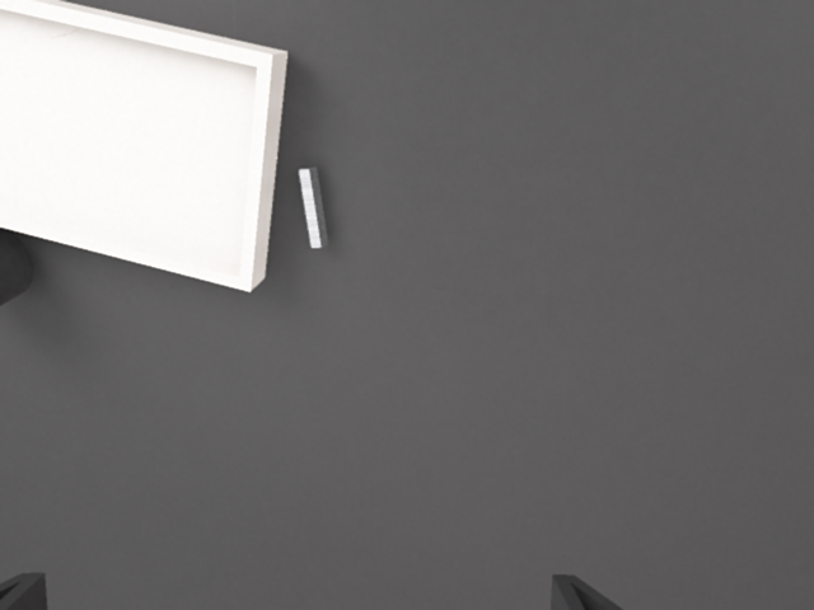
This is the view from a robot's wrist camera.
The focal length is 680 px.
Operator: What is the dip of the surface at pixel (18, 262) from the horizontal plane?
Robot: 90°
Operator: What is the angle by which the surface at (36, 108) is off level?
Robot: 0°
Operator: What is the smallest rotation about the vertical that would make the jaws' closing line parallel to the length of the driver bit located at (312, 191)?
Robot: 83°
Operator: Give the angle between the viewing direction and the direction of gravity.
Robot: 27°
